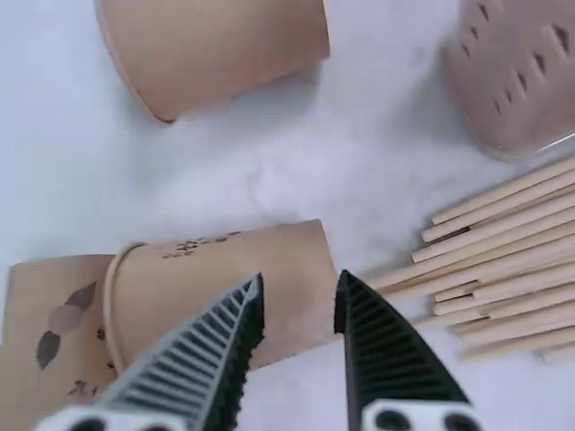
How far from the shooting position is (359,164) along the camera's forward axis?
7.74 inches

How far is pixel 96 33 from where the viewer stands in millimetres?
235

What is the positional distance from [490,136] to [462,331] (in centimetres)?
8.6

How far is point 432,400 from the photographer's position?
0.082 m

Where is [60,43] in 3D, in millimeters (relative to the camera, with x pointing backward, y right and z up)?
(-241, -134, 103)

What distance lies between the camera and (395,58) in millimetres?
194

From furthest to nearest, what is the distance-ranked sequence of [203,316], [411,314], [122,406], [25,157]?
[25,157], [411,314], [203,316], [122,406]

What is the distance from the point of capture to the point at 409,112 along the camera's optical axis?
0.192 m

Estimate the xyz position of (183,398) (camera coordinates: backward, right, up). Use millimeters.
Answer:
(-84, -21, -37)

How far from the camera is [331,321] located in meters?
0.159

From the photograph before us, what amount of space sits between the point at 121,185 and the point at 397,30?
0.166 meters

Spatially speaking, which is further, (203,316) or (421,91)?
(421,91)

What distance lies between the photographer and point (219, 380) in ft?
0.289

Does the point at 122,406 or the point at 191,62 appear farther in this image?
the point at 191,62

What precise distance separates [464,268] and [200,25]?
5.78 inches

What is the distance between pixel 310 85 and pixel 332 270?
0.098 meters

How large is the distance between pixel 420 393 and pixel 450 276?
100mm

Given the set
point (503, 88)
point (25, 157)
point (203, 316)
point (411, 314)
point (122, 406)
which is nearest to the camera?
point (122, 406)

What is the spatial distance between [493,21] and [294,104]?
3.91 inches

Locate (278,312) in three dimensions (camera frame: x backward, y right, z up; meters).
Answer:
(-0.154, -0.003, -0.036)

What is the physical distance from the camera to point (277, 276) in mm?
154

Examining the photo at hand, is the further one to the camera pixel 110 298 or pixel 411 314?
pixel 411 314

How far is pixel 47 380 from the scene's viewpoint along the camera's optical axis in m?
0.170
